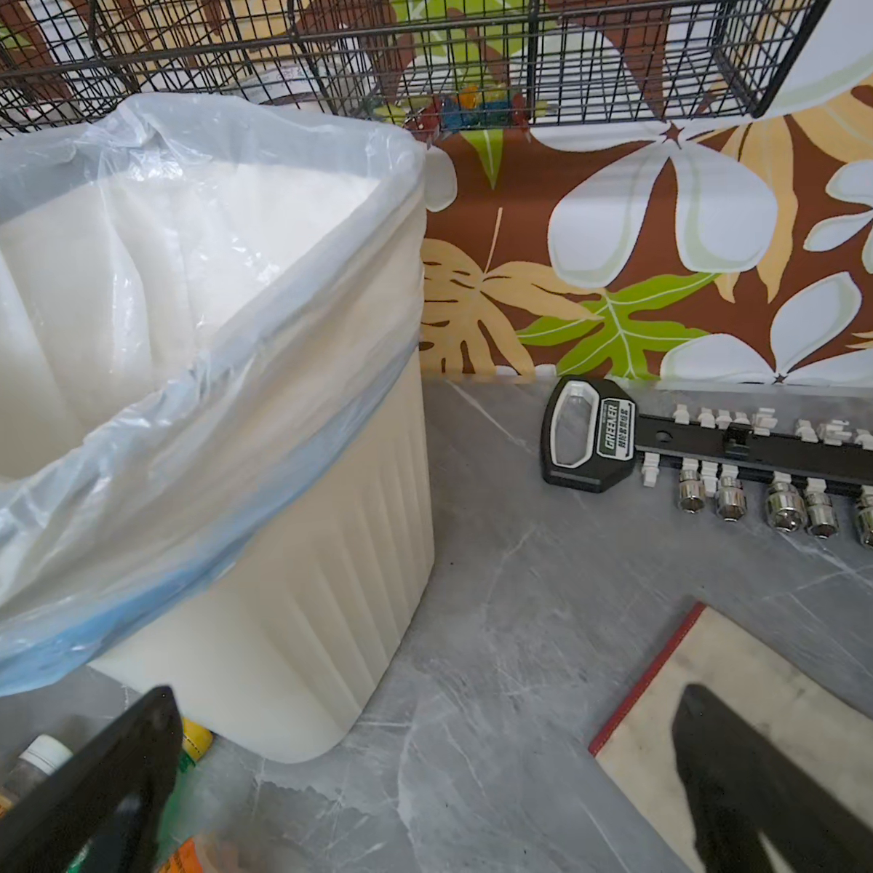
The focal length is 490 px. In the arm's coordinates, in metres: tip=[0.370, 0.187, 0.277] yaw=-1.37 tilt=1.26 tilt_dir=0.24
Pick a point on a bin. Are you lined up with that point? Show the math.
Bin: pixel (314, 575)
Spot straight below the gripper: below the image
Offset right in the image ~ -0.055 m
Offset up in the image ~ 0.079 m
Image right, in the arm's axes = (cos(yaw), sin(yaw)) = (cos(-1.37), sin(-1.37)) = (0.199, -0.980)
Image up, in the arm's axes = (-sin(yaw), cos(yaw)) = (0.980, 0.199)
Move = offset right * image right + offset up * image up = -0.055 * (0.199, -0.980) + 0.079 * (0.980, 0.199) = (0.066, 0.070) m
Goal = tip + move = (0.370, 0.187) + (0.066, 0.070) = (0.436, 0.257) m
Distance to move = sqrt(0.066**2 + 0.070**2) = 0.096 m
Lined up (within 0.02 m)? 0.096 >= 0.02, so no
